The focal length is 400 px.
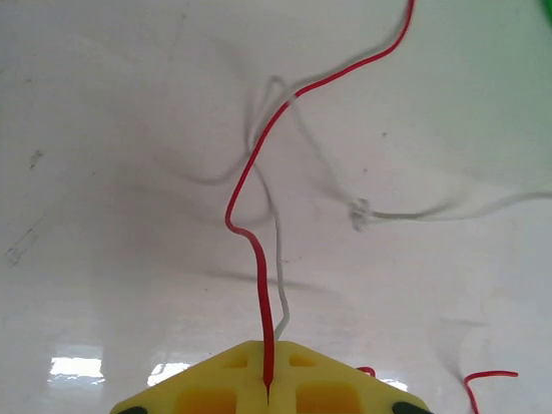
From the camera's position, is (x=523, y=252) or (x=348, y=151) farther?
(x=523, y=252)

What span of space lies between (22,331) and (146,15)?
112 mm

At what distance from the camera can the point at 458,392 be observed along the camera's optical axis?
17.5 cm

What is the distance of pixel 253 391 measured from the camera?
2.65 inches

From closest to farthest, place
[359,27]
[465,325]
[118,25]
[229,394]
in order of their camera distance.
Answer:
[229,394] < [118,25] < [359,27] < [465,325]

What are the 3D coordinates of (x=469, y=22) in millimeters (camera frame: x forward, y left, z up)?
(164, -79, 75)

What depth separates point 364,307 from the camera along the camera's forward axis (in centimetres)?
15.9

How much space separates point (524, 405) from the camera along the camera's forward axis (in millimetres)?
186

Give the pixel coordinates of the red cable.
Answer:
(229, 217)

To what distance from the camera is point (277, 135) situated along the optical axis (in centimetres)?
14.5

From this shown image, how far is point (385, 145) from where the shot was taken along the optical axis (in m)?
0.157

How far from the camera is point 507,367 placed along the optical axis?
0.182m

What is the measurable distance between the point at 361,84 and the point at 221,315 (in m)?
0.101

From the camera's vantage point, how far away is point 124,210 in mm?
132

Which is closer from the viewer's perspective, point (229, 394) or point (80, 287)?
point (229, 394)

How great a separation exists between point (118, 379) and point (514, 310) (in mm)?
171

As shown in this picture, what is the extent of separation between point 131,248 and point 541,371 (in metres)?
0.194

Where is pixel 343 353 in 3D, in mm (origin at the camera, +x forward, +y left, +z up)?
(158, -27, -59)
